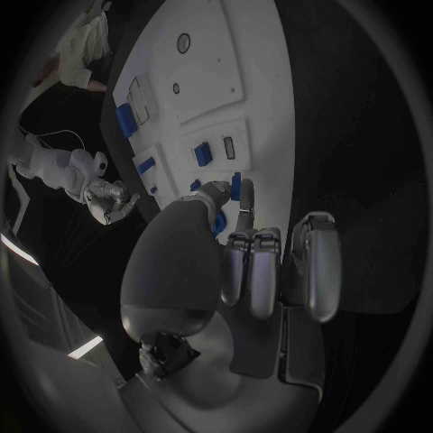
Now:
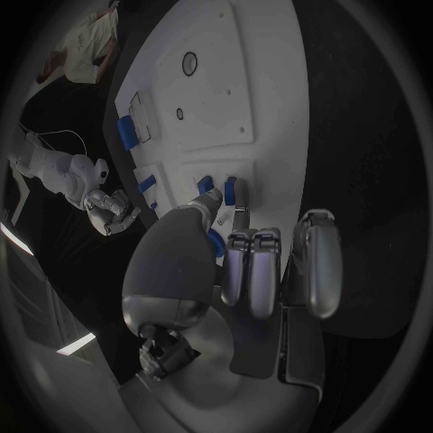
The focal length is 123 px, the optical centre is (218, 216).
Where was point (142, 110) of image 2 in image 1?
[141, 92]
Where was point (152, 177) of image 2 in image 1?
[150, 159]
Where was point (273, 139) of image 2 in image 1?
[262, 95]
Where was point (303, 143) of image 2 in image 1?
[290, 94]
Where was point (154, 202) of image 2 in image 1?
[154, 186]
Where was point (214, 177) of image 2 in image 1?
[210, 141]
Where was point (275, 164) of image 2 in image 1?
[266, 118]
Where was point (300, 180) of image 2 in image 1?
[292, 130]
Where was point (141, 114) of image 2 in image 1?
[139, 96]
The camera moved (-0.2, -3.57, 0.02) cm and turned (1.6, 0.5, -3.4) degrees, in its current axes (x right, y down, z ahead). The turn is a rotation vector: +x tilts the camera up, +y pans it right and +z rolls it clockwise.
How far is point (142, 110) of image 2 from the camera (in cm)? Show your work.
In image 1: (141, 92)
Lens distortion: too large to triangulate
Depth ≈ 14.0 cm
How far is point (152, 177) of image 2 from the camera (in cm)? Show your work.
In image 1: (150, 159)
Lens distortion: too large to triangulate
Depth ≈ 22.4 cm
